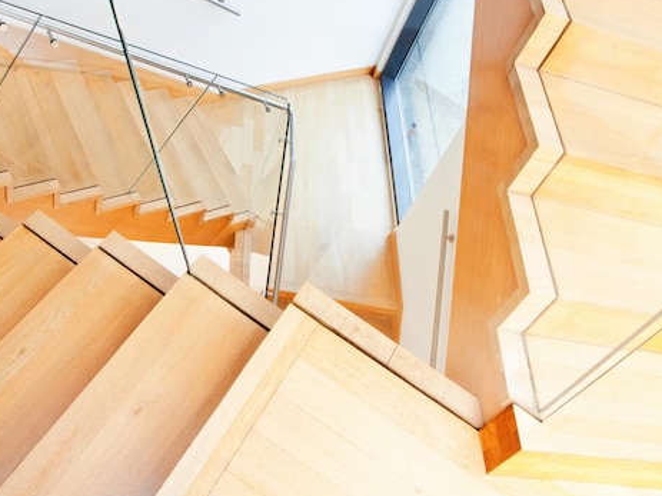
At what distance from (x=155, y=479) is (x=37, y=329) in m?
0.59

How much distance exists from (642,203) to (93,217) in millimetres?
2684

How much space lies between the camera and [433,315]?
8.85 feet

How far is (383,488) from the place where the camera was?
1.08 m

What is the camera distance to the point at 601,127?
1.31 metres

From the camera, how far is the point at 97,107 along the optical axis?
114 inches

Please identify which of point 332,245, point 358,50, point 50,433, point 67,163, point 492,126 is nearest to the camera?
point 50,433

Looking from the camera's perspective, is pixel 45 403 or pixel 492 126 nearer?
pixel 45 403

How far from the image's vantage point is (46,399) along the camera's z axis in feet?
4.25

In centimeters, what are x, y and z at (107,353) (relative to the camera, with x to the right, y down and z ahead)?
(-61, 29, 140)

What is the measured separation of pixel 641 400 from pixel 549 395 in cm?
20

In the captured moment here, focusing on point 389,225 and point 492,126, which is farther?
point 389,225

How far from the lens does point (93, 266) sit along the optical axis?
5.02ft

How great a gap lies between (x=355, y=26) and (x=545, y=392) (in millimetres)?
4099

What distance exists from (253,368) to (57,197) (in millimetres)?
2130

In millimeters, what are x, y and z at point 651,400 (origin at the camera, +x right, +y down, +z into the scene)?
(688, 328, 1148)

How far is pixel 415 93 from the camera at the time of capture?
4.53 m

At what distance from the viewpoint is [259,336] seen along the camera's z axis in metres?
1.34

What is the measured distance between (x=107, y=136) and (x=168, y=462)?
2.28 meters

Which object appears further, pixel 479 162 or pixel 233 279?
pixel 479 162

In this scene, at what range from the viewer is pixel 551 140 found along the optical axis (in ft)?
4.11

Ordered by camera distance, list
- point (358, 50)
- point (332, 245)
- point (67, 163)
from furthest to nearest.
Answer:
point (358, 50) > point (332, 245) > point (67, 163)

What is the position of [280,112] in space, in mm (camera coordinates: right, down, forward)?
(-272, -734, 2758)
